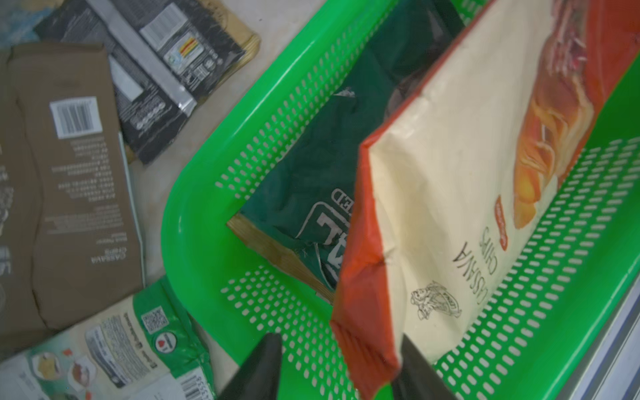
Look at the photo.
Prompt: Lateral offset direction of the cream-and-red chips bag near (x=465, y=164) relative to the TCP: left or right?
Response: right

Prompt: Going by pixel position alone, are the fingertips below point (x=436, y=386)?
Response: no

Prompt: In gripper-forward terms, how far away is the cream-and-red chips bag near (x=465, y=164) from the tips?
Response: about 38mm

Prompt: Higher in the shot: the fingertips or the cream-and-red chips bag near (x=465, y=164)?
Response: the cream-and-red chips bag near (x=465, y=164)

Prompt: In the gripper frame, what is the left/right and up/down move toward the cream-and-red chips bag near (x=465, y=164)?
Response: 64mm to the right, 59mm up

